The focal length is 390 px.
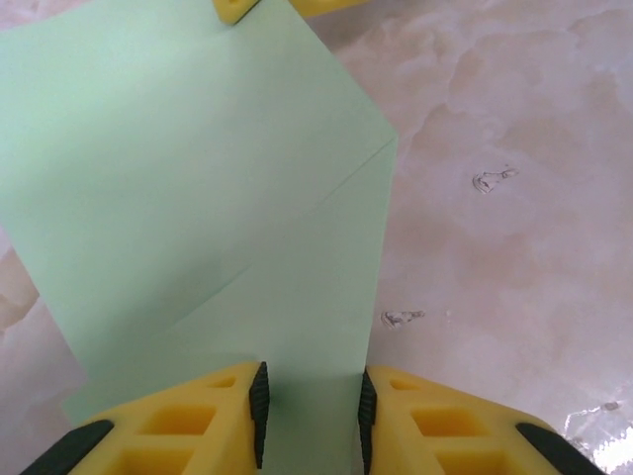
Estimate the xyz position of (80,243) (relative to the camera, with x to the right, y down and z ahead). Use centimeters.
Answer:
(-7.9, 0.1, 13.3)

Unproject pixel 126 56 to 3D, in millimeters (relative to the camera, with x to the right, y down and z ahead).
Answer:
(-72, -72, 150)

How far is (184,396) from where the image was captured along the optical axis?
7.3 centimetres

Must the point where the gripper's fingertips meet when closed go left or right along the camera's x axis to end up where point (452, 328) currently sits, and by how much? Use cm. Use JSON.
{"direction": "right", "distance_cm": 4.0}

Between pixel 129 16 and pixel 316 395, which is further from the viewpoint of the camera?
pixel 129 16

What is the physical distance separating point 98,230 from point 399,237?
0.101m

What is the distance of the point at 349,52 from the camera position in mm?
143

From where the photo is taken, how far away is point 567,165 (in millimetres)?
121

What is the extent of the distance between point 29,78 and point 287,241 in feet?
0.411

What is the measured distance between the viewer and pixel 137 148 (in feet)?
0.454

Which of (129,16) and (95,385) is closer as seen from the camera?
(95,385)

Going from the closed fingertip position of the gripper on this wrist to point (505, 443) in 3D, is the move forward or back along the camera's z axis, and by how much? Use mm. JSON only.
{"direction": "back", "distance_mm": 35}

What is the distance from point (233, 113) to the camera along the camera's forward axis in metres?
0.138

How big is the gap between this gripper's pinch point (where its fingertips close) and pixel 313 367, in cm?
1.8

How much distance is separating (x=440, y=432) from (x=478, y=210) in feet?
0.237

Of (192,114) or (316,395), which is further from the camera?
(192,114)

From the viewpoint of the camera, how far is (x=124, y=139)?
0.140m

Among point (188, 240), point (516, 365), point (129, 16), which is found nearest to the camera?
point (516, 365)

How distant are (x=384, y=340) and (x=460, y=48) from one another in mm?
105

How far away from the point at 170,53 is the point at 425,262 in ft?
0.401

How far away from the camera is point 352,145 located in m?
0.131

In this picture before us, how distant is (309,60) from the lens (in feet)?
0.468

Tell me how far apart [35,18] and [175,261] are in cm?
13.6

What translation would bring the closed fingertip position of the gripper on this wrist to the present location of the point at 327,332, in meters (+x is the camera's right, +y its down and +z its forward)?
(0.004, -0.007, 0.021)

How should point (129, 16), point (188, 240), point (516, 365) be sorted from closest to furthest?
point (516, 365) < point (188, 240) < point (129, 16)

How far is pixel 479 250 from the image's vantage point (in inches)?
4.62

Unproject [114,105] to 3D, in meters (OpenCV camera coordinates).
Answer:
(-0.073, -0.051, 0.144)
